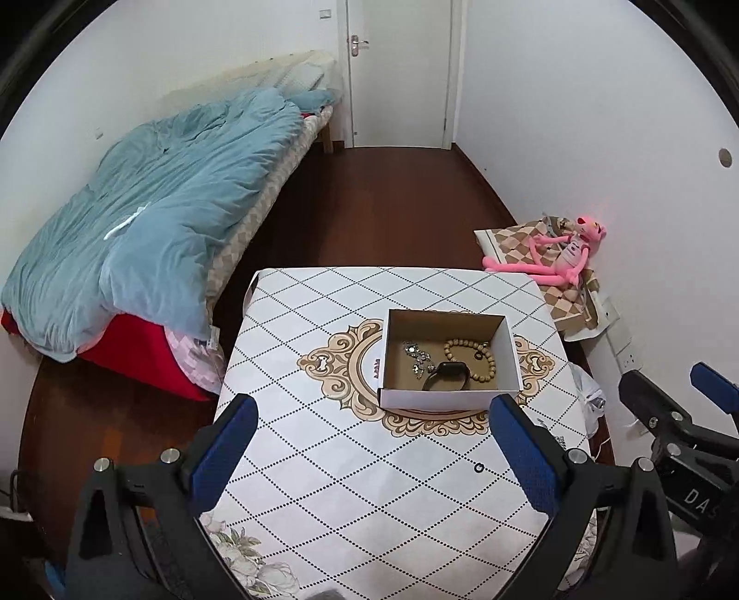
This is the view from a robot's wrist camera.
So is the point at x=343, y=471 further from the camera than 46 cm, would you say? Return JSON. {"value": false}
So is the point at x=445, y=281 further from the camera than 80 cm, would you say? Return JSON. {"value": false}
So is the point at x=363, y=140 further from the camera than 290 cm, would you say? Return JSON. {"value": false}
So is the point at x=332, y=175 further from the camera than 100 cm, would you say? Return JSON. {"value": true}
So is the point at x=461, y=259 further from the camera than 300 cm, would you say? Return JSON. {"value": false}
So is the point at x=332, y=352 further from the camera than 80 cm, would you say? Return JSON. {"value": false}
